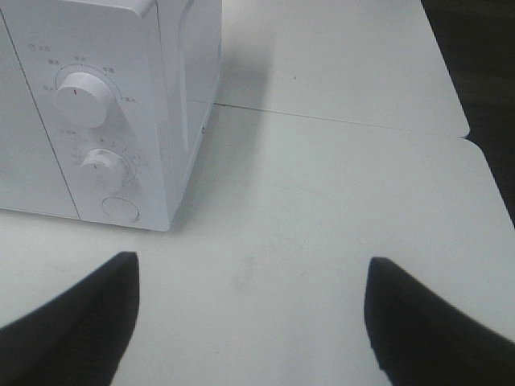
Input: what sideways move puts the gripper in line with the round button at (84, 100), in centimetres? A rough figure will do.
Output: Left: 12 centimeters.
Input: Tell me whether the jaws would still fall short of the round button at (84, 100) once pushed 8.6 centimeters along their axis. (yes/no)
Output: Yes.
